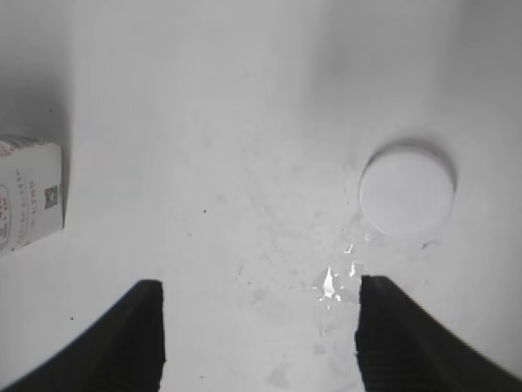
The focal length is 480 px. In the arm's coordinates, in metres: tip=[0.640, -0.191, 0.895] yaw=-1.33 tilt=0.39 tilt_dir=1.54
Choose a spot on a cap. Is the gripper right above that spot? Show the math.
Cap: at (406, 190)
Where the gripper would land: (346, 194)
Gap right in the picture ≈ 0.027 m
Gap up in the picture ≈ 0.006 m
Picture right, in the arm's axes = (cos(yaw), sin(yaw)) = (cos(-1.33), sin(-1.33)) = (0.238, -0.971)
Picture up, in the arm's axes = (-sin(yaw), cos(yaw)) = (0.971, 0.238)
Move = gap right × picture right + gap up × picture up = 0.027 × (0.238, -0.971) + 0.006 × (0.971, 0.238) = (0.012, -0.025) m
Goal = tip + move = (0.640, -0.191) + (0.012, -0.025) = (0.652, -0.216) m
Length of the move = √(0.012² + (-0.025)²) = 0.028 m
Lined up (within 0.02 m)? 0.028 ≥ 0.02, so no
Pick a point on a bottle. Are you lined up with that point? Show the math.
Bottle: at (0, 197)
Where the gripper would land: (346, 194)
Gap right in the picture ≈ -0.148 m
Gap up in the picture ≈ -0.002 m
Picture right, in the arm's axes = (cos(yaw), sin(yaw)) = (cos(-1.33), sin(-1.33)) = (0.238, -0.971)
Picture up, in the arm's axes = (-sin(yaw), cos(yaw)) = (0.971, 0.238)
Move = gap right × picture right + gap up × picture up = -0.148 × (0.238, -0.971) + (-0.002) × (0.971, 0.238) = (-0.037, 0.143) m
Goal = tip + move = (0.640, -0.191) + (-0.037, 0.143) = (0.603, -0.048) m
Length of the move = √((-0.037)² + 0.143²) = 0.148 m
Lined up (within 0.02 m)? 0.148 ≥ 0.02, so no
